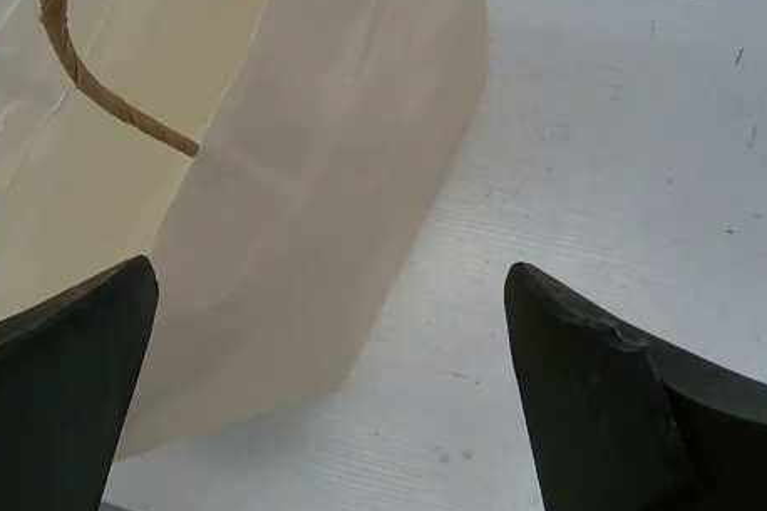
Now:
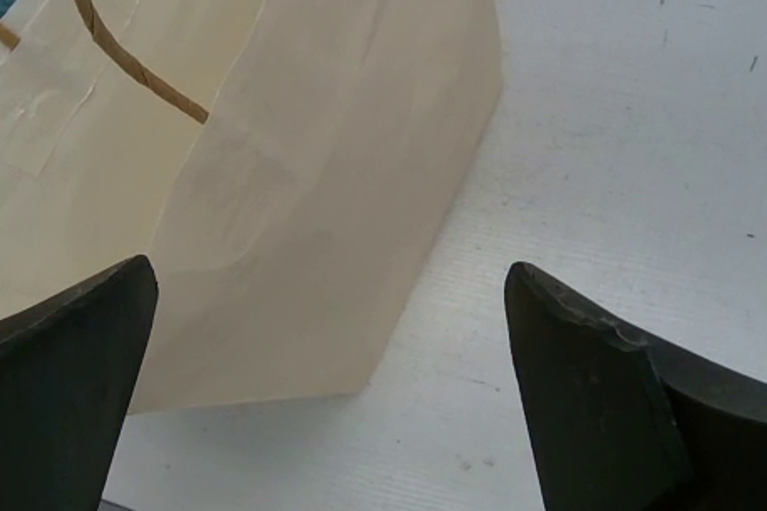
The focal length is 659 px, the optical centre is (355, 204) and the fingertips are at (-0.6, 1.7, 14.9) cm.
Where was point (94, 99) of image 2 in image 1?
[66, 107]
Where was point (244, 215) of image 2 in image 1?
[233, 244]
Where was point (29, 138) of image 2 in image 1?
out of view
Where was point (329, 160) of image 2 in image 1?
[319, 173]
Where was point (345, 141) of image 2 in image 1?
[336, 152]
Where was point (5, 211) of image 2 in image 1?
out of view
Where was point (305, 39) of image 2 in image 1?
[300, 54]
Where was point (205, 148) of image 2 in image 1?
[195, 182]
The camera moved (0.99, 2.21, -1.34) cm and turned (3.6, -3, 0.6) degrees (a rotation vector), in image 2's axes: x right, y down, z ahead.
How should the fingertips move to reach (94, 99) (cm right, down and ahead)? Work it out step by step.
Match in image 1: (66, 107)
Lens distortion: small
Without the rotation = (66, 107) rotated by (-3.6, 3, -0.6) degrees = (107, 153)
Parallax in y = 153 - 99 = 54 px
Pixels from centre = 153 - 204 = -51 px
Depth = (focal length · move down - pixels from centre · move ahead) / parallax = (659 · 2.21 - (-51) · (-1.34)) / 54 = (1456.39 - 68.34) / 54 = 1388.05 / 54 = 25.7 cm
Right of the camera = (x - centre x) · depth / focal length = (94 - 355) · 25.7 / 659 = -10.2 cm
Down from the camera = (y - centre y) · depth / focal length = (99 - 204) · 25.7 / 659 = -4.1 cm
From the fingertips = (right, down, depth) - fingertips = (-10.2, -4.1, 25.7) - (-0.6, 1.7, 14.9) = (-9.6, -5.8, 10.8) cm
Is that point where the fingertips would close? no
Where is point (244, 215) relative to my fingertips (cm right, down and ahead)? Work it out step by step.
Match in image 1: (233, 244)
Lens distortion: small
Without the rotation = (233, 244) rotated by (-3.6, 3, -0.6) degrees = (268, 286)
Parallax in y = 286 - 215 = 71 px
Pixels from centre = 286 - 204 = 82 px
Depth = (focal length · move down - pixels from centre · move ahead) / parallax = (659 · 2.21 - 82 · (-1.34)) / 71 = (1456.39 - (-109.88)) / 71 = 1566.27 / 71 = 22.1 cm
Right of the camera = (x - centre x) · depth / focal length = (244 - 355) · 22.1 / 659 = -3.7 cm
Down from the camera = (y - centre y) · depth / focal length = (215 - 204) · 22.1 / 659 = 0.4 cm
From the fingertips = (right, down, depth) - fingertips = (-3.7, 0.4, 22.1) - (-0.6, 1.7, 14.9) = (-3.1, -1.3, 7.2) cm
Is that point where the fingertips would close? no
